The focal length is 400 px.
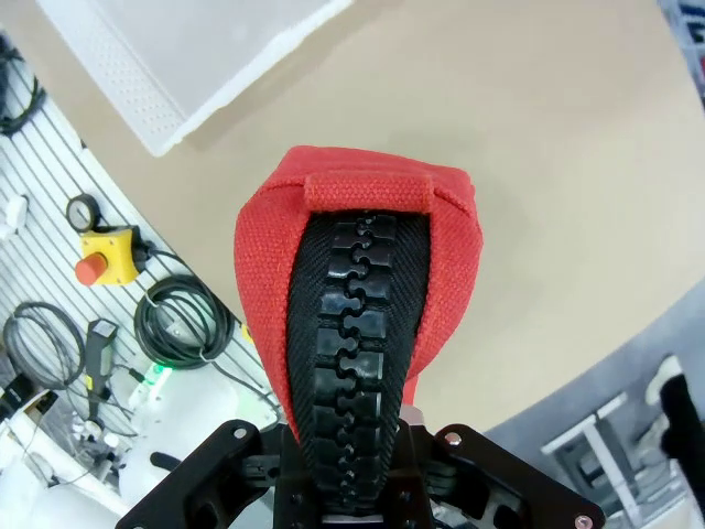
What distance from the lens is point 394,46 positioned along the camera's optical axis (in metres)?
0.31

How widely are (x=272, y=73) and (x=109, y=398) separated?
65.4 cm

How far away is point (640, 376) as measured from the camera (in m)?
1.61

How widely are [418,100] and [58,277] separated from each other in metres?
0.63

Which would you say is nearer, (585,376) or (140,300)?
(140,300)

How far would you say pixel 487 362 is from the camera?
1.464 ft

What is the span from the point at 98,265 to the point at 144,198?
0.554 ft

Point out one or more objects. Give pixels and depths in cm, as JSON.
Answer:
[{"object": "pouch", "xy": [358, 287], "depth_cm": 7.3}, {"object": "yellow emergency-stop box", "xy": [108, 254], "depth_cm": 48.1}]

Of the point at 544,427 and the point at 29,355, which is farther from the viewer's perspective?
the point at 544,427

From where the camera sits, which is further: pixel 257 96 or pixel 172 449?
pixel 172 449

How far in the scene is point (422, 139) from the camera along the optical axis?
1.133 ft

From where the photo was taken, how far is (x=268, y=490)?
10.4 centimetres

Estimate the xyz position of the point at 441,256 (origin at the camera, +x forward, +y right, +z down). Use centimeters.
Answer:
(8.2, 1.8, -0.3)

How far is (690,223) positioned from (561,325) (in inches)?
8.71

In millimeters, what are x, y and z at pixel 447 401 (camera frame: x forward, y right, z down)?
(473, 119, 162)

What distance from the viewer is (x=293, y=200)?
0.09m

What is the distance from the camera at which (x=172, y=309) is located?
1.778 ft

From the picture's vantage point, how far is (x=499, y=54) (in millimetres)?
309
